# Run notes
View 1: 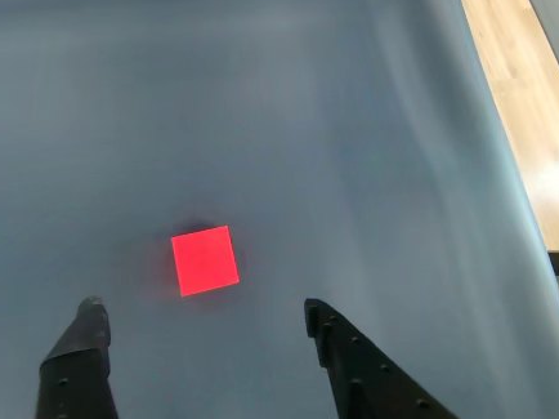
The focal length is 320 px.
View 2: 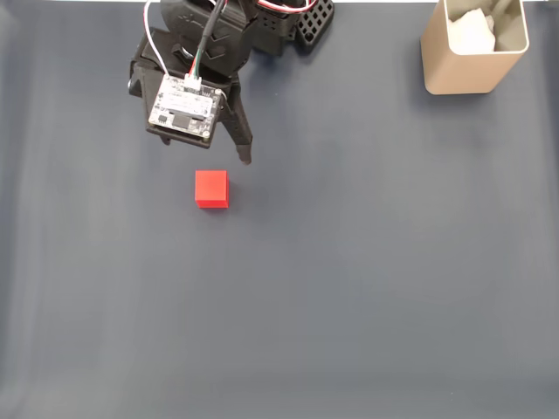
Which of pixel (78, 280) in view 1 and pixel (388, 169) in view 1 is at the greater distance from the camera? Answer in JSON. {"answer": "pixel (388, 169) in view 1"}
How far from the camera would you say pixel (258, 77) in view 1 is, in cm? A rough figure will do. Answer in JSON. {"answer_cm": 20}
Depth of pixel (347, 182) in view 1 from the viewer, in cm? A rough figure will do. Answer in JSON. {"answer_cm": 21}
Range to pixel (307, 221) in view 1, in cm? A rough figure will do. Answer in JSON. {"answer_cm": 20}
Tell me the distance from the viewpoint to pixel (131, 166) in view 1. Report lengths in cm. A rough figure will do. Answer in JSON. {"answer_cm": 18}
